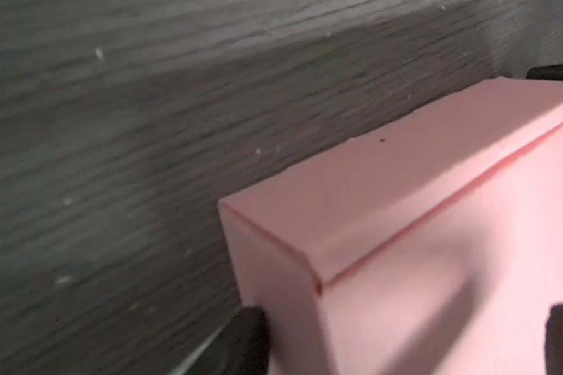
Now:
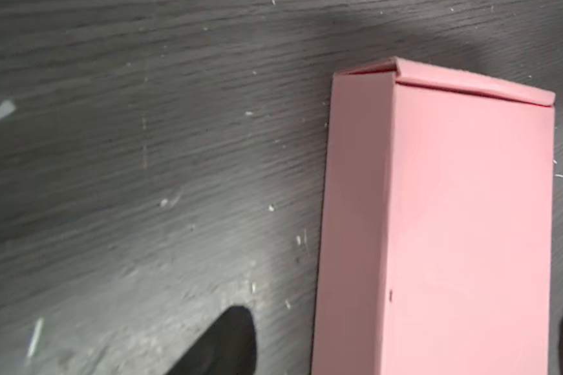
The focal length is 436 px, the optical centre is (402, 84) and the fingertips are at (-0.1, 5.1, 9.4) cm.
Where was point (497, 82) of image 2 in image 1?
[504, 146]
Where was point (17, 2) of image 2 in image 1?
out of view
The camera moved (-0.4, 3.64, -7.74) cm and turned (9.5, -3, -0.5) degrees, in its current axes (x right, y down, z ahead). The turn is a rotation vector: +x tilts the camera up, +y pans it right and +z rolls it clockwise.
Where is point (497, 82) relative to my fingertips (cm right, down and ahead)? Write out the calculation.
Same point in image 1: (504, 146)
Lens distortion: small
With the camera's turn undone = (504, 146) rotated by (-9.5, 3, 0.5) degrees = (532, 225)
Disparity in y = 225 - 82 = 143 px
Pixels from centre = 225 - 84 = 141 px
Depth = (focal length * move down - pixels from centre * move ahead) / disparity = (436 * 3.64 - 141 * (-7.74)) / 143 = (1587.04 - (-1091.34)) / 143 = 2678.38 / 143 = 18.7 cm
Right of the camera = (x - centre x) * depth / focal length = (497 - 402) * 18.7 / 436 = 4.1 cm
Down from the camera = (y - centre y) * depth / focal length = (82 - 84) * 18.7 / 436 = -0.1 cm
From the fingertips = (right, down, depth) - fingertips = (4.1, -0.1, 18.7) - (-0.1, 5.1, 9.4) = (4.2, -5.2, 9.3) cm
Would the fingertips close on that exact spot? no
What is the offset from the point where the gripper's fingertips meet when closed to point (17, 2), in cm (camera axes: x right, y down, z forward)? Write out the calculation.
Same point in image 1: out of view, so can't triangulate
Depth by eye ~ 11.5 cm
Right of the camera ~ -10.3 cm
Down from the camera ~ -2.0 cm
From the fingertips = (right, down, depth) - fingertips = (-10.3, -2.0, 11.5) - (-0.1, 5.1, 9.4) = (-10.2, -7.1, 2.1) cm
Would the fingertips close on that exact spot? no
